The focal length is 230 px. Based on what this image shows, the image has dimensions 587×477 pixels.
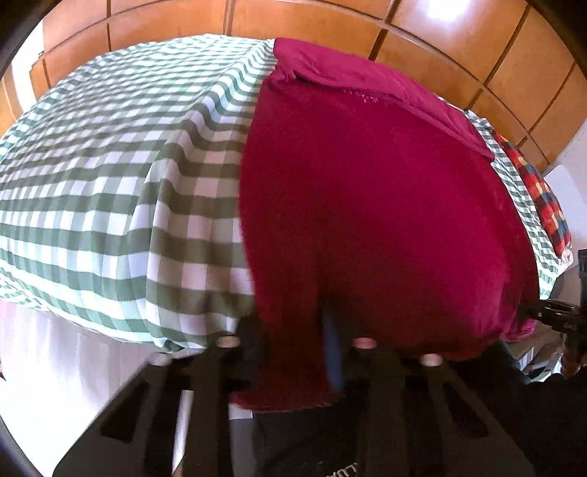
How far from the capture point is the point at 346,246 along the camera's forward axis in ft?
0.418

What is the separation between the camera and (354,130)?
182 millimetres

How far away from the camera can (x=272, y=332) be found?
0.098m

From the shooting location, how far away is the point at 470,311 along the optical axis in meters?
0.118

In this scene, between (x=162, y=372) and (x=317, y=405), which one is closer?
(x=162, y=372)

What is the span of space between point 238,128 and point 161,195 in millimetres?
95

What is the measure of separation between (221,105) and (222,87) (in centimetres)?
2.4

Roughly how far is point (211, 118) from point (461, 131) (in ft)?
1.142

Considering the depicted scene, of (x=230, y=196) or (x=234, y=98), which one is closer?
(x=230, y=196)

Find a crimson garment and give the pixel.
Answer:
(367,202)

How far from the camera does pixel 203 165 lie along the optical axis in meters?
0.138

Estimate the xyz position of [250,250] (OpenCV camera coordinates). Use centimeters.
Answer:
(-2.2, 0.2, 11.4)

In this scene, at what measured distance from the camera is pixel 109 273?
106 millimetres

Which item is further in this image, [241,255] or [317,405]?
[241,255]

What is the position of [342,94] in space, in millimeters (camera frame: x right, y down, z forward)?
(59, -183, 222)

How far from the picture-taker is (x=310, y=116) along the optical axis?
180 millimetres

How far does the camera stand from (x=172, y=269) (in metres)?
0.107

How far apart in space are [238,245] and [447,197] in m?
0.176

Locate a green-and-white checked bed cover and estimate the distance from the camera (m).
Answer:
[109, 183], 0.117 m
